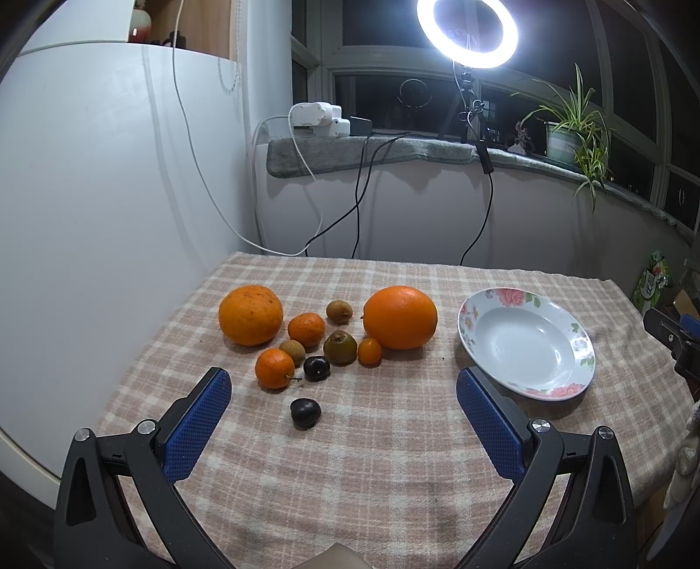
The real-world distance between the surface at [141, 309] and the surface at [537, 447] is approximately 0.382 m.
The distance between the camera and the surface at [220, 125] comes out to 0.385 m.
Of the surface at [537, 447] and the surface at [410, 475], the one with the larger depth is the surface at [410, 475].
